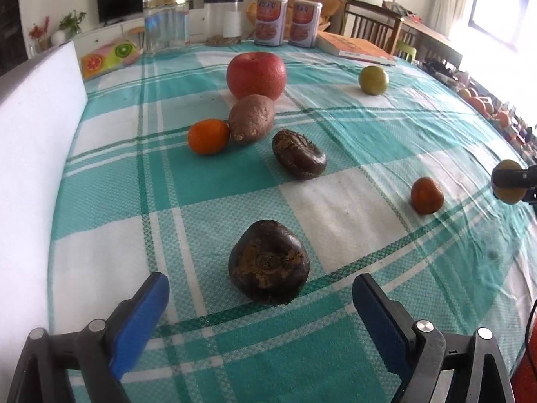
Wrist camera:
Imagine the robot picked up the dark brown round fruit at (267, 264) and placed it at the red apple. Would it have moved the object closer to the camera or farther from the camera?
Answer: farther
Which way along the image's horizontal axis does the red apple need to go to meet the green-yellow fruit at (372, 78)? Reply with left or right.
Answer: right
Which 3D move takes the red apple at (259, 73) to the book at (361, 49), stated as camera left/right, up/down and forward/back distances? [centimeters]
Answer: right 25.0 cm, then up 25.1 cm, then forward 24.5 cm
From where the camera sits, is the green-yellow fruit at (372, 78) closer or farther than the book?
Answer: closer
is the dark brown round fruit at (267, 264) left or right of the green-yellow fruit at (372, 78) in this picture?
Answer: left
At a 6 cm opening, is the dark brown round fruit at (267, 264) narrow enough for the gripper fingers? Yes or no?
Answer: yes
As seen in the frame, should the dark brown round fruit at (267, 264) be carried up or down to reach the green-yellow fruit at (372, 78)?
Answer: up
